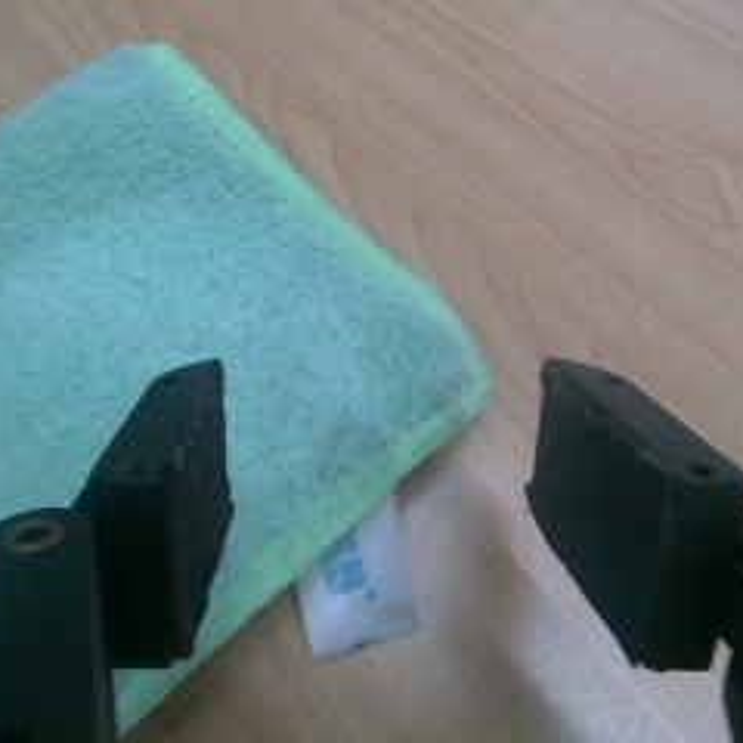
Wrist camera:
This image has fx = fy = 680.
Can you tell whether the small white tag is broader than 0.03 meters?
Answer:
Nope.
